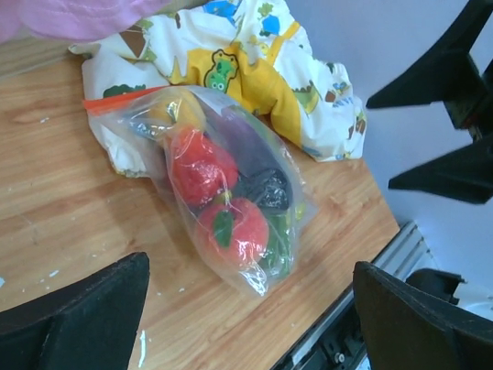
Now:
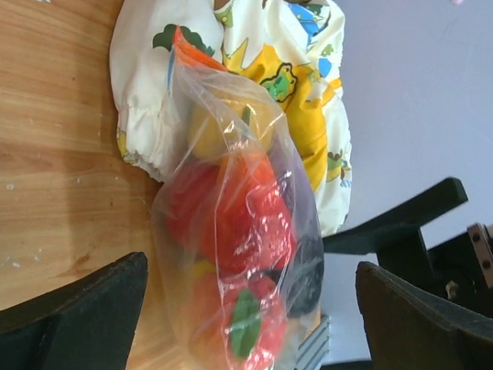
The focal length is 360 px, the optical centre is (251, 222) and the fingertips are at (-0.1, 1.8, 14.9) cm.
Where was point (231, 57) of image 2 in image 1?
[172, 75]
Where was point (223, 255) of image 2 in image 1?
[185, 197]
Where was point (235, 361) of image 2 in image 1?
[225, 251]
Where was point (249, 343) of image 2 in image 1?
[228, 238]
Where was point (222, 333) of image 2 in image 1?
[210, 240]
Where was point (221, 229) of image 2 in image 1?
[176, 183]
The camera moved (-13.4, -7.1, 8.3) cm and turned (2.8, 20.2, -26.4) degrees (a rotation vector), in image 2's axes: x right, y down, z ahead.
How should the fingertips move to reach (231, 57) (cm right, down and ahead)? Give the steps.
Same point in image 1: (172, 75)
Lens distortion: small
With the camera's turn undone = (172, 75) rotated by (-2.8, -20.2, 26.4) degrees = (113, 28)
Shift in x = 113 − 231 = -118 px
Pixels from centre = 113 − 251 = -138 px
Depth = (focal length × move right − pixels from centre × move ahead) / shift = (360 × (-13.4) − (-138) × 8.3) / (-118) = (-4824 − (-1145.4)) / (-118) = -3678.6 / (-118) = 31.2 cm
Right of the camera = (x − centre x) × depth / focal length = (231 − 251) × 31.2 / 360 = -1.7 cm
Down from the camera = (y − centre y) × depth / focal length = (57 − 222) × 31.2 / 360 = -14.3 cm
Offset = (right, down, depth) − fingertips = (-1.7, -14.3, 31.2) − (-0.1, 1.8, 14.9) = (-1.6, -16.1, 16.3) cm
Would closing now pinch that exact spot? no
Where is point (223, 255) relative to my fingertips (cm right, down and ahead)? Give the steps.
Same point in image 1: (185, 197)
Lens distortion: small
With the camera's turn undone = (185, 197) rotated by (-2.8, -20.2, 26.4) degrees = (61, 151)
Shift in x = 61 − 223 = -162 px
Pixels from centre = 61 − 251 = -190 px
Depth = (focal length × move right − pixels from centre × move ahead) / shift = (360 × (-13.4) − (-190) × 8.3) / (-162) = (-4824 − (-1577)) / (-162) = -3247 / (-162) = 20.0 cm
Right of the camera = (x − centre x) × depth / focal length = (223 − 251) × 20.0 / 360 = -1.6 cm
Down from the camera = (y − centre y) × depth / focal length = (255 − 222) × 20.0 / 360 = 1.8 cm
Offset = (right, down, depth) − fingertips = (-1.6, 1.8, 20.0) − (-0.1, 1.8, 14.9) = (-1.5, 0.0, 5.1) cm
Would closing now pinch that exact spot? no
